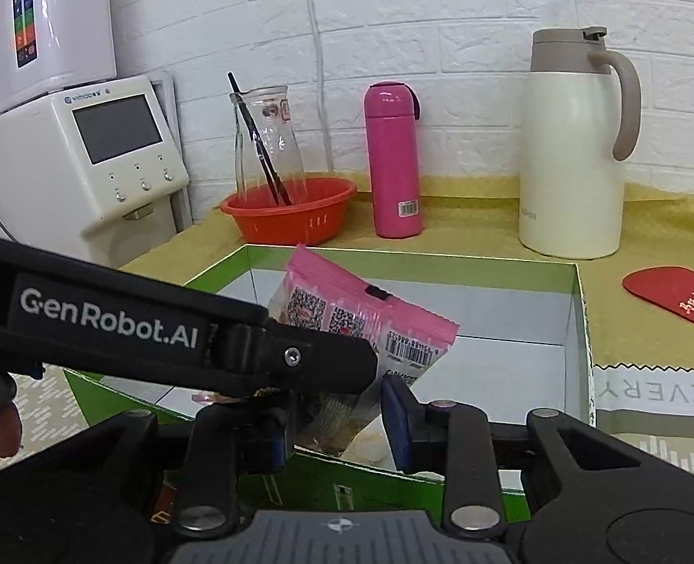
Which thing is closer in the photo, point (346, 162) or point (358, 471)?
point (358, 471)

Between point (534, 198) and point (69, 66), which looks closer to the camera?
point (534, 198)

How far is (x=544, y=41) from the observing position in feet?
1.448

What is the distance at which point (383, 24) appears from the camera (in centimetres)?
58.8

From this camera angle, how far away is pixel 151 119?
29.09 inches

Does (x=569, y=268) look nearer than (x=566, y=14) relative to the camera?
Yes

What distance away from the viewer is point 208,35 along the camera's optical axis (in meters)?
0.695

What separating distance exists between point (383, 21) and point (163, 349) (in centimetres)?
63.7

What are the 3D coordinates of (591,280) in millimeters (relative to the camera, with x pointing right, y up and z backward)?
(256, 1, -442)

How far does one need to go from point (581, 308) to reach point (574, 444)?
20.0 centimetres

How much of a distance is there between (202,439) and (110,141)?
2.381 feet

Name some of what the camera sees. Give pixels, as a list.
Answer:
- box [581, 338]

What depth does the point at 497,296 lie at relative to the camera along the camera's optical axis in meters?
0.338

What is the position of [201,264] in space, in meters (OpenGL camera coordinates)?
(-0.189, 0.022, -0.588)

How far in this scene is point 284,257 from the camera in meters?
0.403

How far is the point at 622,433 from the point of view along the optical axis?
241 millimetres

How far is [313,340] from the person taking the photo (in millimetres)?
123

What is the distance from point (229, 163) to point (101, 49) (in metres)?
0.323
